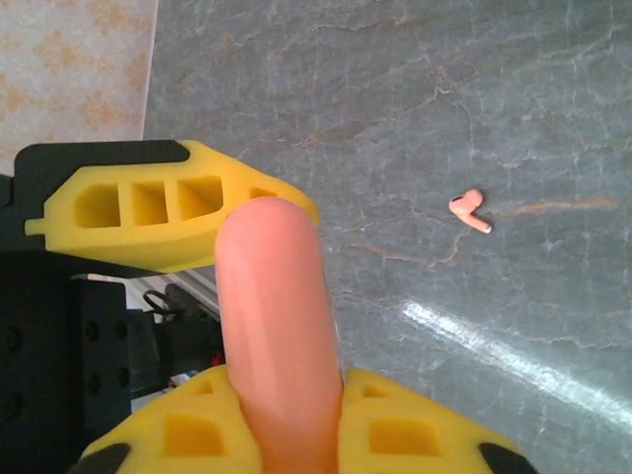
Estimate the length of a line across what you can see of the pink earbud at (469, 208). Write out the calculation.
Actual span: about 2.8 cm
Edges: (462, 195), (481, 231)
Apparent span = sqrt((481 - 462)^2 + (231 - 195)^2) = 41 px
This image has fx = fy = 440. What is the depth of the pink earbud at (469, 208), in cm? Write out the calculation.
Distance from the camera = focal length * actual span / apparent span = 440 * 2.8 / 41 = 30.0 cm
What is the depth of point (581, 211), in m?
0.258
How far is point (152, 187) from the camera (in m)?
0.107
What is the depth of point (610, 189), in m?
0.247
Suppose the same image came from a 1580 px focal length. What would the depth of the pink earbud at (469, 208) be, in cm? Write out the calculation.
Distance from the camera = focal length * actual span / apparent span = 1580 * 2.8 / 41 = 107.9 cm
